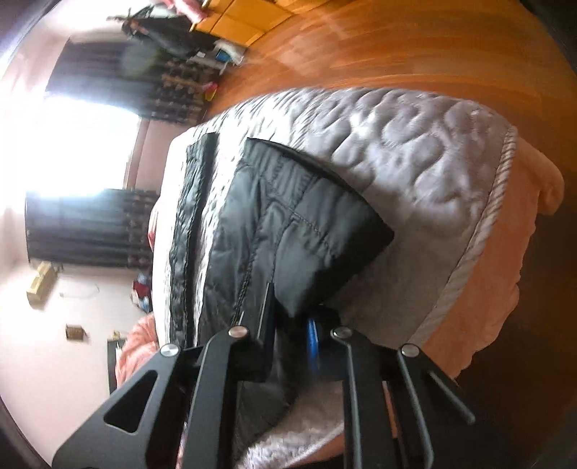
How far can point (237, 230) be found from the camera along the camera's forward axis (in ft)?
0.615

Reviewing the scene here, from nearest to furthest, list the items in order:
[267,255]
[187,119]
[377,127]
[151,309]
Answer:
[377,127] → [267,255] → [151,309] → [187,119]

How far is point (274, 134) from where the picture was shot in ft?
0.624

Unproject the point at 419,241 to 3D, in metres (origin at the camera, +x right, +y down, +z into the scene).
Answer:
(0.060, 0.002, 0.090)

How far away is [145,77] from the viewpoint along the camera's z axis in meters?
1.943

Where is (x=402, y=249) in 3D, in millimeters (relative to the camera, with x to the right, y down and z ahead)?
(54, 6, 96)

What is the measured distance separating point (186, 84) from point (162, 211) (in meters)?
2.508

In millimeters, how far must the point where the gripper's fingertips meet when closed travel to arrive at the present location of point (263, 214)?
61

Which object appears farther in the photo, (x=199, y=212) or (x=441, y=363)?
(x=199, y=212)

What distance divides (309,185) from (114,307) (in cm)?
315.6

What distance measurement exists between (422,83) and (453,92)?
112 mm

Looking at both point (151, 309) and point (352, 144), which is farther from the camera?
point (151, 309)

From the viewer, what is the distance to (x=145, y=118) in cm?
223.1

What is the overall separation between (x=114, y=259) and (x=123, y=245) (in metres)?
0.297

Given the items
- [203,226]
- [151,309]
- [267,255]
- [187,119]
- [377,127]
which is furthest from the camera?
[187,119]

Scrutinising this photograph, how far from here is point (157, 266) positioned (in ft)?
3.555

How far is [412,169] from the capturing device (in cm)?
9.1

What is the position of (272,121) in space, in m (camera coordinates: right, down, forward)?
(-0.017, -0.114, 0.199)

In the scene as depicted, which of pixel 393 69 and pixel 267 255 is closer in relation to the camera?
pixel 267 255

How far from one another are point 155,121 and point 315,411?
3399mm

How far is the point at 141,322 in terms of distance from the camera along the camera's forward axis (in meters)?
1.406

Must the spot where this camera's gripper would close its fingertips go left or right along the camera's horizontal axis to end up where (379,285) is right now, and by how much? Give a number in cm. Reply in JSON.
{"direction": "right", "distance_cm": 4.5}

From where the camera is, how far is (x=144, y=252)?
9.374 ft

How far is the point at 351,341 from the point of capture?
0.073 metres

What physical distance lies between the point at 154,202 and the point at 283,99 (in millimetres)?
3165

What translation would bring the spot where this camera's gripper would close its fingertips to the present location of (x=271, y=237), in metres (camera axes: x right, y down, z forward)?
(-0.013, -0.036, 0.012)

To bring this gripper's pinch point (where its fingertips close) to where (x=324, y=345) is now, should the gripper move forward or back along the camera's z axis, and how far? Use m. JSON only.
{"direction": "back", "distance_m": 0.054}
